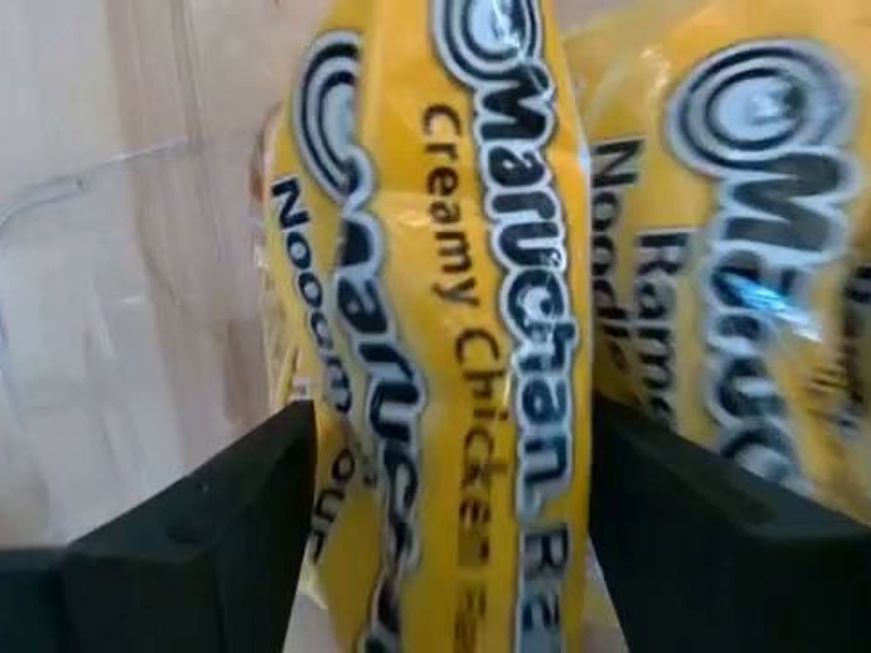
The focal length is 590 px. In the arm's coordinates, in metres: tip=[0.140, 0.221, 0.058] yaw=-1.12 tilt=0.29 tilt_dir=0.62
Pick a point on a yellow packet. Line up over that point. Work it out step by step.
Yellow packet: at (441, 327)
Where the gripper would land: (442, 424)
Offset right in the image ≈ -0.002 m
Offset up in the image ≈ 0.021 m
Image right, in the arm's axes = (cos(yaw), sin(yaw)) = (cos(-1.12), sin(-1.12)) = (0.436, -0.900)
Image up, in the arm's axes = (-sin(yaw), cos(yaw)) = (0.900, 0.436)
Move = offset right × image right + offset up × image up = -0.002 × (0.436, -0.900) + 0.021 × (0.900, 0.436) = (0.018, 0.011) m
Target = tip + move = (0.140, 0.221) + (0.018, 0.011) = (0.158, 0.232) m
Length of the move = √(0.018² + 0.011²) = 0.021 m
Already lined up (within 0.02 m)? 0.021 ≥ 0.02, so no
